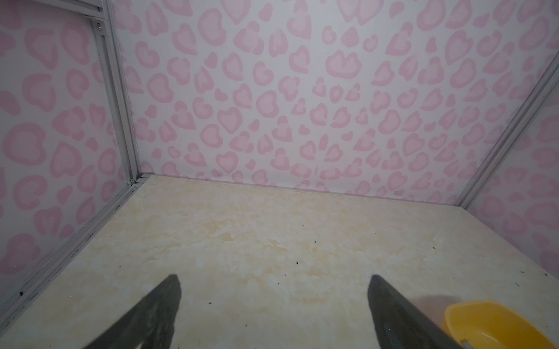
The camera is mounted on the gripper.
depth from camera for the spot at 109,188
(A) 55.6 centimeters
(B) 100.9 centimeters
A
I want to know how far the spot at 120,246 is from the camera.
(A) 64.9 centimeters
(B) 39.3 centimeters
B
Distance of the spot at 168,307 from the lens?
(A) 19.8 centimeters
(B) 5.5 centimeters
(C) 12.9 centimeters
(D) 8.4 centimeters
D
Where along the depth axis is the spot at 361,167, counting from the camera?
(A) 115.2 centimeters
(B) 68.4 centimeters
B
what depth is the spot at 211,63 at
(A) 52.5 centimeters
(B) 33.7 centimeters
A
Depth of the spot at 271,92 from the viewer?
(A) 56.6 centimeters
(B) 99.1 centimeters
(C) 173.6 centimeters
A
